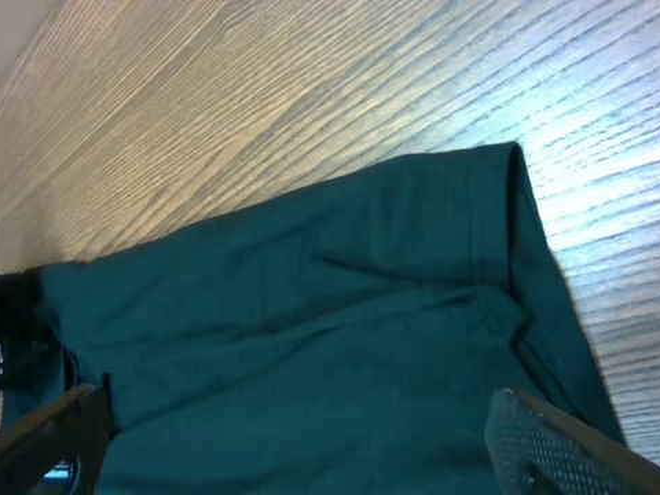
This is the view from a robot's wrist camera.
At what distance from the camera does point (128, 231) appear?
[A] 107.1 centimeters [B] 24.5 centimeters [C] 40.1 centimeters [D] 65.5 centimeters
[C]
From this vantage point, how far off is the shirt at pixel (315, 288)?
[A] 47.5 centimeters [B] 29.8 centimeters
[B]
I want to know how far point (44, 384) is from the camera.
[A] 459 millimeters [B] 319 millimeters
[A]
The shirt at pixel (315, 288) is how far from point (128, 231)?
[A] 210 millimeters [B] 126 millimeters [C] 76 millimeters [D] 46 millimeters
[A]
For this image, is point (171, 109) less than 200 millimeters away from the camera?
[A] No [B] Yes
[A]
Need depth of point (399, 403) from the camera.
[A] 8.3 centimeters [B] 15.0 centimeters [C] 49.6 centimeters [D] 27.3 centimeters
[D]
